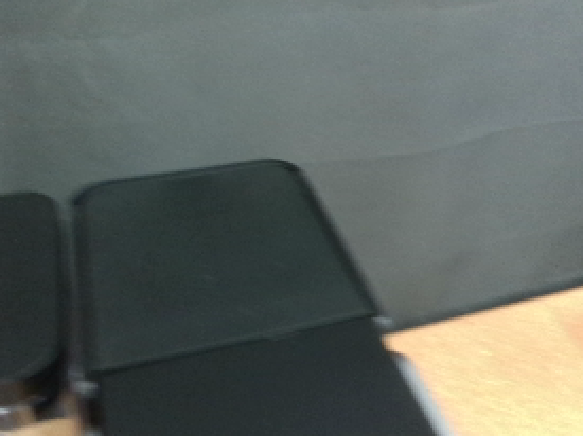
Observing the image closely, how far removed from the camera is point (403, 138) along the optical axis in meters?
0.574

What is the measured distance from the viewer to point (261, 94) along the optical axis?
504 mm

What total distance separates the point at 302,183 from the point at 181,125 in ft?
0.582

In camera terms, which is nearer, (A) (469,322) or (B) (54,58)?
(B) (54,58)

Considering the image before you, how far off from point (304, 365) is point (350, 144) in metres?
0.342

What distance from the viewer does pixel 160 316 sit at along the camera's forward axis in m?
0.258

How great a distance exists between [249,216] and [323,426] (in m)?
0.120

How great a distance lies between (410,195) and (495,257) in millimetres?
154

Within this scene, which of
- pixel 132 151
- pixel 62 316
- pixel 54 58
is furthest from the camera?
pixel 132 151

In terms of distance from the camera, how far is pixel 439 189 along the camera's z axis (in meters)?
0.622

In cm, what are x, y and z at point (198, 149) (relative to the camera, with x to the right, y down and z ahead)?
(-7.2, -5.3, 50.1)

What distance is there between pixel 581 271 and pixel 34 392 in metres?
0.691

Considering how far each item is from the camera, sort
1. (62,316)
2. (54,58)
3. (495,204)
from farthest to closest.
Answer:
(495,204), (54,58), (62,316)

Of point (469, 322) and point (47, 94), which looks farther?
point (469, 322)

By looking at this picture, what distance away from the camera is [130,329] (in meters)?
0.251

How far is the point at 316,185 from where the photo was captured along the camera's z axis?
56.8 centimetres

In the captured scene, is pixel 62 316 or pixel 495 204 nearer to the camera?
pixel 62 316

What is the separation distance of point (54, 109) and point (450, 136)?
1.127 feet

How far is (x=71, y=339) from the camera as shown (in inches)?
9.78

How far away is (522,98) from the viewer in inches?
23.91

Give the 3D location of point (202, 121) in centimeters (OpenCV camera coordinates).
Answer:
(-6.8, -7.3, 49.2)

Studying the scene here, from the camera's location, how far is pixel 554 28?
58.0cm

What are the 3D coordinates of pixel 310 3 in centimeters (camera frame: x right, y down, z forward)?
(1.4, -16.0, 48.4)
